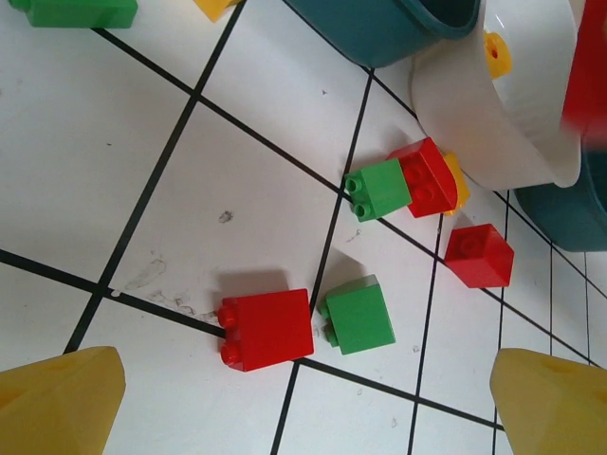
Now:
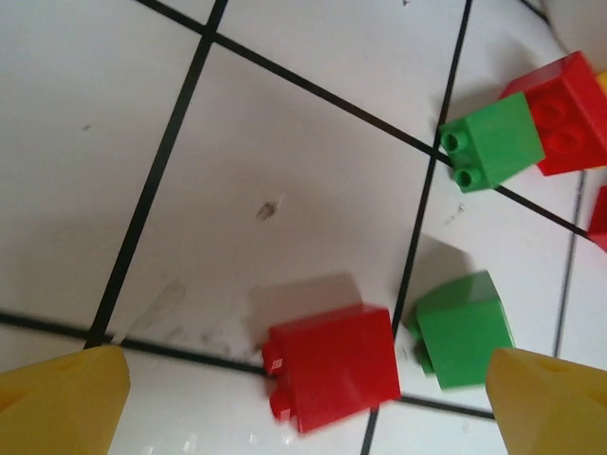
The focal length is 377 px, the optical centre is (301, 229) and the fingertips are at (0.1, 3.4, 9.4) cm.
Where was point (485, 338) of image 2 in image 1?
[372, 315]
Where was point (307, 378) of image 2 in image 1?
[250, 332]
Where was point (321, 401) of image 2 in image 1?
[259, 350]
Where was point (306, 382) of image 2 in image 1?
[250, 334]
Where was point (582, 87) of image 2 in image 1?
[432, 160]
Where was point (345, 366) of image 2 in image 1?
[276, 326]
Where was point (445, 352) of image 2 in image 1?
[345, 324]
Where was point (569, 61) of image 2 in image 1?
[423, 142]
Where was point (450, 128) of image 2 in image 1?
[351, 176]
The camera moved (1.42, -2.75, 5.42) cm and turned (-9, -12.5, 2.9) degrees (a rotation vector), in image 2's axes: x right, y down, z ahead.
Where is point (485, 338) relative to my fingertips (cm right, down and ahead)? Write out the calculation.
In image 1: (372, 315)
Lens distortion: small
With the camera's turn undone = (372, 315) rotated by (9, 12.5, -2.9) degrees = (463, 252)
Shift in y = 252 - 338 = -86 px
Pixels from centre = 252 - 229 = 23 px
Depth = (focal length · move down - pixels from centre · move ahead) / shift = (377 · (-2.75) - 23 · 5.42) / (-86) = (-1036.75 - 124.66) / (-86) = -1161.41 / (-86) = 13.5 cm
Right of the camera = (x - centre x) · depth / focal length = (485 - 301) · 13.5 / 377 = 6.6 cm
Down from the camera = (y - centre y) · depth / focal length = (338 - 229) · 13.5 / 377 = 3.9 cm
From the fingertips = (right, down, depth) - fingertips = (6.6, 3.9, 13.5) - (0.1, 3.4, 9.4) = (6.5, 0.5, 4.1) cm
Would the fingertips close on that exact spot? no
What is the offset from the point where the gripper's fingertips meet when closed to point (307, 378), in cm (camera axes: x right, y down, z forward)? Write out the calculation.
In image 1: (250, 332)
Lens distortion: small
With the camera's turn undone = (250, 332) rotated by (9, 12.5, -2.9) degrees = (337, 270)
Shift in y = 270 - 378 = -108 px
Pixels from centre = 270 - 229 = 41 px
Depth = (focal length · move down - pixels from centre · move ahead) / shift = (377 · (-2.75) - 41 · 5.42) / (-108) = (-1036.75 - 222.22) / (-108) = -1258.97 / (-108) = 11.7 cm
Right of the camera = (x - centre x) · depth / focal length = (307 - 301) · 11.7 / 377 = 0.2 cm
Down from the camera = (y - centre y) · depth / focal length = (378 - 229) · 11.7 / 377 = 4.6 cm
From the fingertips = (right, down, depth) - fingertips = (0.2, 4.6, 11.7) - (0.1, 3.4, 9.4) = (0.1, 1.2, 2.3) cm
Would the fingertips close on that exact spot? no
